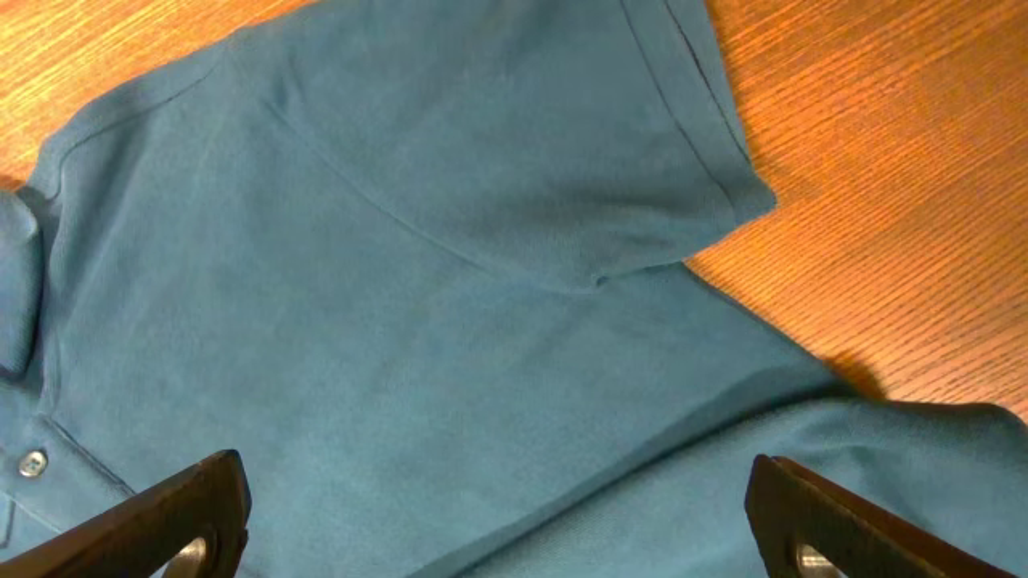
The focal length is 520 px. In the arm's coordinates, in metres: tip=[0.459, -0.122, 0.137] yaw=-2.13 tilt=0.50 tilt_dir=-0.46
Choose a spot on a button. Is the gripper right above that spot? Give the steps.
Button: at (34, 463)
Going straight down, the gripper lands at: (527, 385)
Gap right in the image ≈ -0.245 m
Gap up in the image ≈ -0.042 m
Image right, in the arm's axes = (cos(yaw), sin(yaw)) = (cos(-2.13), sin(-2.13)) = (-0.531, -0.848)
Image up, in the arm's axes = (-sin(yaw), cos(yaw)) = (0.848, -0.531)
Move = gap right · image right + gap up · image up = -0.245 · (-0.531, -0.848) + (-0.042) · (0.848, -0.531) = (0.094, 0.230) m
Goal = tip + move = (0.459, -0.122) + (0.094, 0.230) = (0.553, 0.108) m
Length of the move = √(0.094² + 0.230²) = 0.248 m
Lined up (within 0.02 m)? 0.248 ≥ 0.02, so no
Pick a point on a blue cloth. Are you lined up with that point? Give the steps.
Blue cloth: at (350, 233)
Going straight down, the gripper lands at: (527, 385)
Gap right in the image ≈ -0.085 m
Gap up in the image ≈ 0.071 m
Image right, in the arm's axes = (cos(yaw), sin(yaw)) = (cos(-2.13), sin(-2.13)) = (-0.531, -0.848)
Image up, in the arm's axes = (-sin(yaw), cos(yaw)) = (0.848, -0.531)
Move = gap right · image right + gap up · image up = -0.085 · (-0.531, -0.848) + 0.071 · (0.848, -0.531) = (0.105, 0.034) m
Goal = tip + move = (0.459, -0.122) + (0.105, 0.034) = (0.564, -0.088) m
Length of the move = √(0.105² + 0.034²) = 0.110 m
Lined up (within 0.02 m)? 0.110 ≥ 0.02, so no
